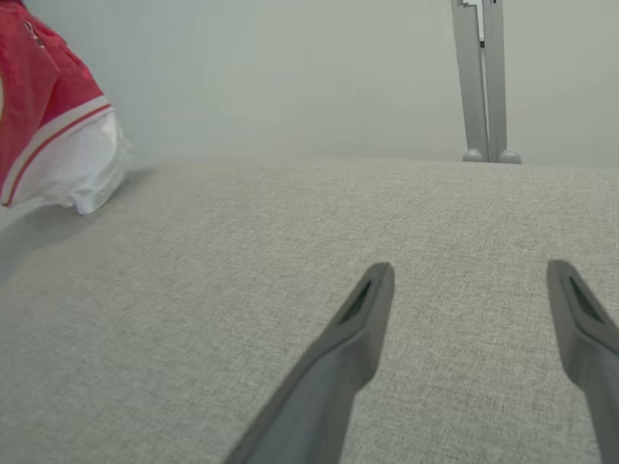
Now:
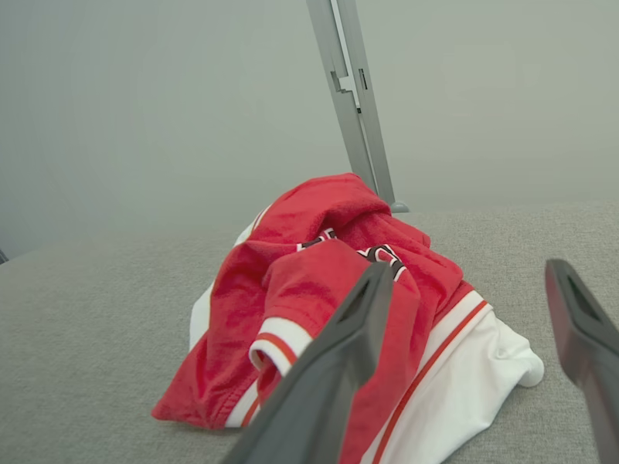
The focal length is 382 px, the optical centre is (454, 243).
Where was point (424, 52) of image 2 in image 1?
out of view
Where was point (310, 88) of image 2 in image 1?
[427, 1]
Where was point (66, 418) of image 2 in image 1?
[101, 397]
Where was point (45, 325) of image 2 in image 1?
[113, 256]
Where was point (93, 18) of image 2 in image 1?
out of view
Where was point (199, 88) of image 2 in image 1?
out of view
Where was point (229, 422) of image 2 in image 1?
out of view
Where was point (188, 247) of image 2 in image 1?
[276, 180]
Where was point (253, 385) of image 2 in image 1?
hidden
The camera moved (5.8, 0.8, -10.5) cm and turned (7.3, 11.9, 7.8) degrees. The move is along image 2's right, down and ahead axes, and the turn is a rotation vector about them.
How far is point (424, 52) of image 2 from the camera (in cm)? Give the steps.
Match in image 1: out of view, so can't triangulate
Depth by eye ~ 65.0 cm
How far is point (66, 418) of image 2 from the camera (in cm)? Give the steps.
Match in image 1: (101, 397)
Lens distortion: too large to triangulate
Depth by eye ~ 23.6 cm
